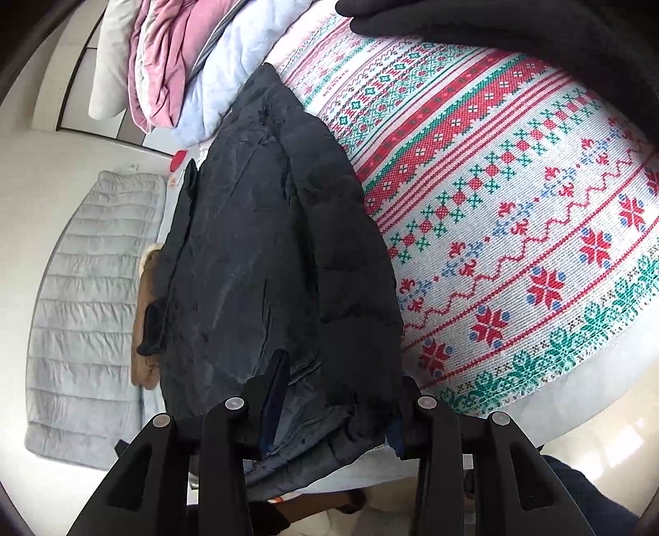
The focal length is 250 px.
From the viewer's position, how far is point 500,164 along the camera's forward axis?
0.091 meters

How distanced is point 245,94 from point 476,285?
18.32 inches

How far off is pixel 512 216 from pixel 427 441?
3.69 inches

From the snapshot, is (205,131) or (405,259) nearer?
(405,259)

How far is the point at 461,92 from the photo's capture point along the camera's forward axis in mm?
108

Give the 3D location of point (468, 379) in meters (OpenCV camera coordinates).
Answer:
(0.057, 0.038, 0.089)

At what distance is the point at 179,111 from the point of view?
0.420 m

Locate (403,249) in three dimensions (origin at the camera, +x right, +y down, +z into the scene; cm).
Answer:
(3.7, -2.0, 12.5)

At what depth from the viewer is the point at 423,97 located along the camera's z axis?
130 mm

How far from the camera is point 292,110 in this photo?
0.752 ft

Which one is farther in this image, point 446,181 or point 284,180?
point 284,180

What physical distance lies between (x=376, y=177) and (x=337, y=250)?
0.064 meters

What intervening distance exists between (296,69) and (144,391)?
1.040m

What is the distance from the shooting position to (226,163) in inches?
11.21

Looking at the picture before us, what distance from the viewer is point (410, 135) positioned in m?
0.135

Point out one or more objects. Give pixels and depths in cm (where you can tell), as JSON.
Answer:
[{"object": "grey quilted mat", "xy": [90, 309]}, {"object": "blanket", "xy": [514, 215], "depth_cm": 8.5}]

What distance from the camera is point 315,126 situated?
194 millimetres

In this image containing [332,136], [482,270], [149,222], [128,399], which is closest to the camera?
[482,270]
